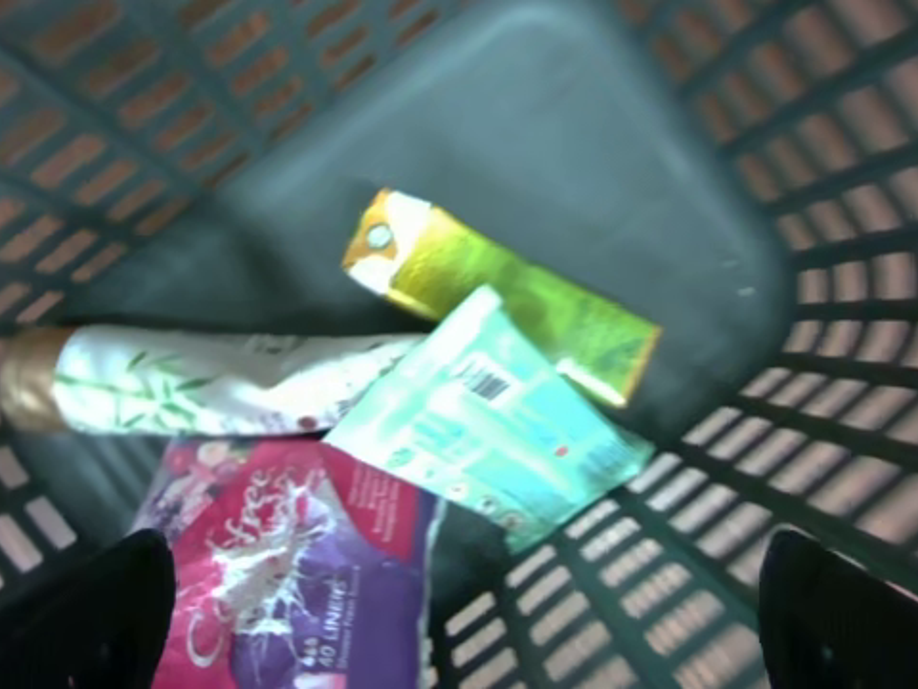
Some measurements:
Input: What's the forward offset of the teal barcoded packet at (492, 431) from the fingertips along the tool axis? (Unit: metres)
Output: Roughly 0.156 meters.
Input: What's the forward offset of the green carton at (578, 324) from the fingertips along the tool axis? (Unit: metres)
Output: Roughly 0.182 meters.
Input: Does the hand's line of travel pass the teal barcoded packet at (492, 431) at a distance of 0.04 meters or less? (Y/N)
Output: N.
